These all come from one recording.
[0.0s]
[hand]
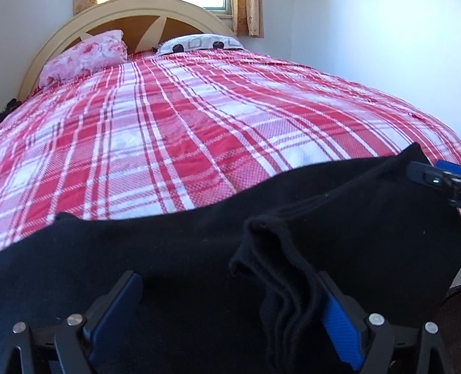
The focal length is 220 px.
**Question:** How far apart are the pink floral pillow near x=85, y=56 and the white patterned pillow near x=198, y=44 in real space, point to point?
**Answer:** approx. 68.7 centimetres

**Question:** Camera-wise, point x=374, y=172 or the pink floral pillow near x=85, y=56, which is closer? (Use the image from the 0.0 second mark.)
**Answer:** point x=374, y=172

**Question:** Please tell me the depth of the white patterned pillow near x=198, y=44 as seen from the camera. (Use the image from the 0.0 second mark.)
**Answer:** approx. 119.8 centimetres

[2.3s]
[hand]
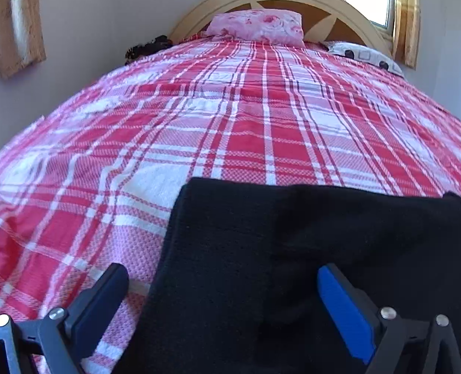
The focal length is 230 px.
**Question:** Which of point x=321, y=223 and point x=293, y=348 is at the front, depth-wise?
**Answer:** point x=293, y=348

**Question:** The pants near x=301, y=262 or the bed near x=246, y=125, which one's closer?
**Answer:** the pants

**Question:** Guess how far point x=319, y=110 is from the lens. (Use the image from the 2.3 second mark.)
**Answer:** approx. 27.9 centimetres

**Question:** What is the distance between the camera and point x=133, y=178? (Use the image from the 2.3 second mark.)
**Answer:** approx. 15.4 centimetres

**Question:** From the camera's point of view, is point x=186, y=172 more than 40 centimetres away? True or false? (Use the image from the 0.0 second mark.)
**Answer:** false

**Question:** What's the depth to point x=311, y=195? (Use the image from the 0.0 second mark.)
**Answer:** approx. 15.0 centimetres

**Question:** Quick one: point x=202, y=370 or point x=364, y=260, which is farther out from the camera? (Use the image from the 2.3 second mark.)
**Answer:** point x=364, y=260

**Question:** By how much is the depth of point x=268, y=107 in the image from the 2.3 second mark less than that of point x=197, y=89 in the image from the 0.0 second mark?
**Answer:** 14.4 centimetres

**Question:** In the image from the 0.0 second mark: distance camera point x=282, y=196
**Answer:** approx. 15.0 centimetres

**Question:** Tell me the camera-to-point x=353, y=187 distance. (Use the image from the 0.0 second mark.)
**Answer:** approx. 14.4 centimetres

